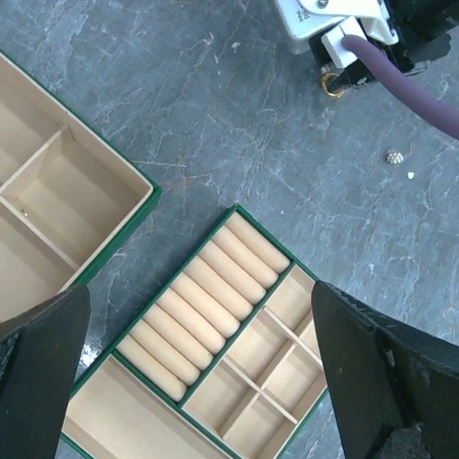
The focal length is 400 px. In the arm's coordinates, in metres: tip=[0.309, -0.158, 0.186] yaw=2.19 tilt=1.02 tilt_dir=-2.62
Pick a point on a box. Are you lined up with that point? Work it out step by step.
Box: pixel (199, 396)
Where the gripper would land if lowered straight down: (172, 295)
Gap right in the picture ≈ 0.023 m
Gap up in the picture ≈ -0.079 m
Picture right, in the arm's axes = (cos(yaw), sin(yaw)) = (cos(2.19), sin(2.19)) = (-0.580, 0.814)
Picture up, in the arm's axes = (-sin(yaw), cos(yaw)) = (-0.814, -0.580)
Move = gap right × picture right + gap up × picture up = 0.023 × (-0.580, 0.814) + (-0.079) × (-0.814, -0.580) = (0.051, 0.065) m
Goal = tip + move = (0.309, -0.158) + (0.051, 0.065) = (0.360, -0.093) m
Distance to move = √(0.051² + 0.065²) = 0.083 m
Lined up (within 0.02 m)? 0.083 ≥ 0.02, so no
